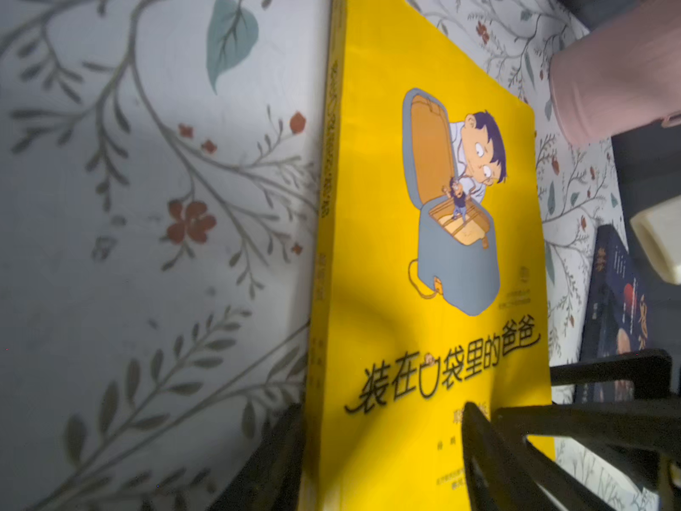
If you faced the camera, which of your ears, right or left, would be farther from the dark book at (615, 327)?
right
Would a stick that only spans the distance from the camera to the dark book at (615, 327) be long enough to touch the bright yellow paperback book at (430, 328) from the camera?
yes
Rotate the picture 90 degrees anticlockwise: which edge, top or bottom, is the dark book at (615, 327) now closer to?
top
